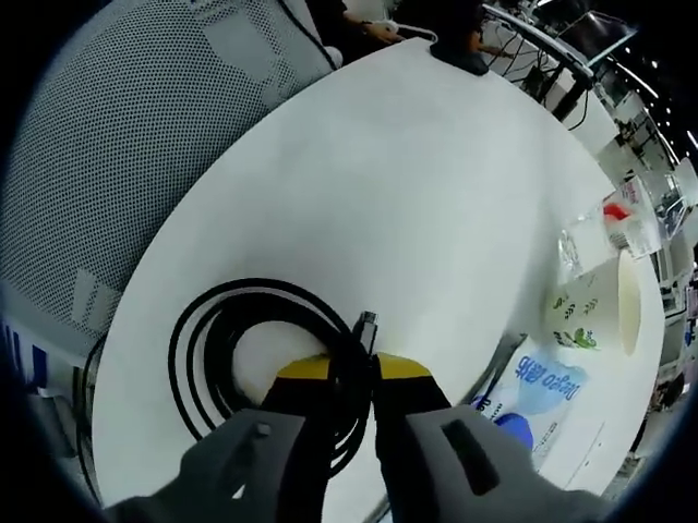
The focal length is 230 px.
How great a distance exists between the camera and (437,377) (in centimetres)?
12.1

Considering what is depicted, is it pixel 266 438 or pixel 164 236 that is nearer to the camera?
pixel 266 438

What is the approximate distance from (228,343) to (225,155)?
0.491 ft

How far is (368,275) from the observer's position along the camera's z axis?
0.138 meters

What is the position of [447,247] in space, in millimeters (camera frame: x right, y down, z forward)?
(64, -6, 147)

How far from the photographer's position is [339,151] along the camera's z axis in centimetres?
16.6

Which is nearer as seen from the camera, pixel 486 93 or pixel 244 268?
pixel 244 268

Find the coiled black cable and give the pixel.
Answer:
(229, 327)

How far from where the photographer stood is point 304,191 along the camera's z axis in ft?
0.502

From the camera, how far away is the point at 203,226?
0.464 ft

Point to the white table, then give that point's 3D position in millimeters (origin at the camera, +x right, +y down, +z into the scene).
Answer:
[436,196], at (62, -44, 159)

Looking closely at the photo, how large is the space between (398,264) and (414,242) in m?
0.019

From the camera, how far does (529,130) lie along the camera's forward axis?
0.688 ft

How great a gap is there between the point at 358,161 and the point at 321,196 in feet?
0.136

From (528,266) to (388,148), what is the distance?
0.490 feet

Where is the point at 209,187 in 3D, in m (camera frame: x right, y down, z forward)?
(-0.113, -0.054, 0.151)

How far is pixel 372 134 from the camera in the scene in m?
0.174

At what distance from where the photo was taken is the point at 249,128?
19.7cm

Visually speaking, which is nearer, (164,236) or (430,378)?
(430,378)
